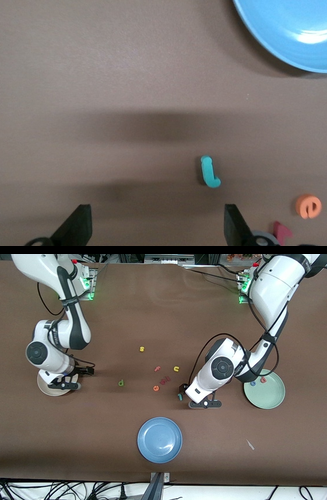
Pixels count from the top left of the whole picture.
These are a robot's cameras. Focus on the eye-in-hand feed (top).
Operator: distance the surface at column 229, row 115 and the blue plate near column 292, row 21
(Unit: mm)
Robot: Roughly 107 mm in a straight line.
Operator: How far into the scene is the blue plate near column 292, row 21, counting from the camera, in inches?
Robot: 8.3 in or so.
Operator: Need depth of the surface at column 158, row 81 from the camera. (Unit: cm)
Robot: Somewhere near 21.3 cm.
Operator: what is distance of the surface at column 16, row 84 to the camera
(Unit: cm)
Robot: Estimated at 20.1 cm.
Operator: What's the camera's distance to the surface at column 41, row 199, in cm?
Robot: Depth: 21.8 cm.
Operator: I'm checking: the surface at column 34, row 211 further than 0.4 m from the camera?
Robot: no
